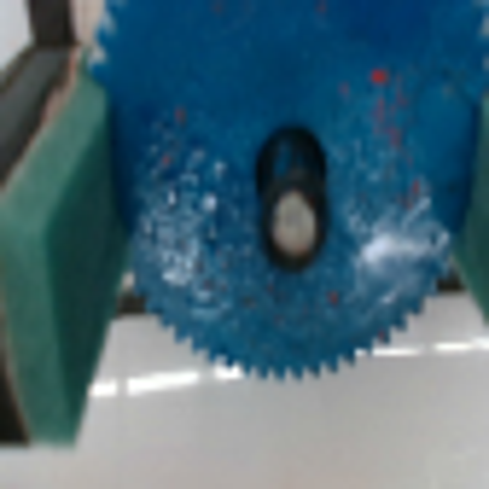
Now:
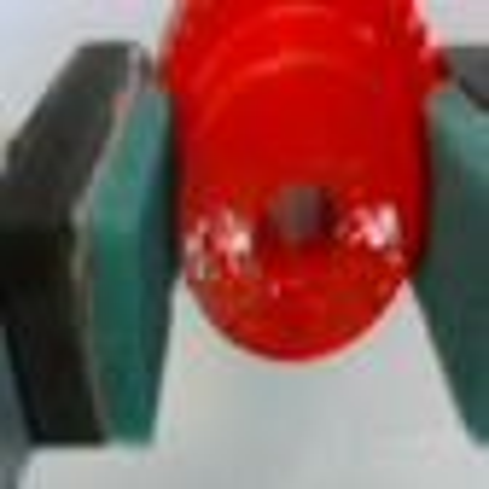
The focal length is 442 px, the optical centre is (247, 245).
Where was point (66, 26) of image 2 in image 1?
out of view
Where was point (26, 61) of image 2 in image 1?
out of view
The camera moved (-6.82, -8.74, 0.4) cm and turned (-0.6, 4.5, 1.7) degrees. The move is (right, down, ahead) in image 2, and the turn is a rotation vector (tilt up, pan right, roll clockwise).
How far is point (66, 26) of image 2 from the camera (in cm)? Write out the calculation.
Same point in image 1: out of view, so can't triangulate
Depth by eye ≈ 31.5 cm
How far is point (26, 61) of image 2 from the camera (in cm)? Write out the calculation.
Same point in image 1: out of view, so can't triangulate
Depth by eye ≈ 31.9 cm
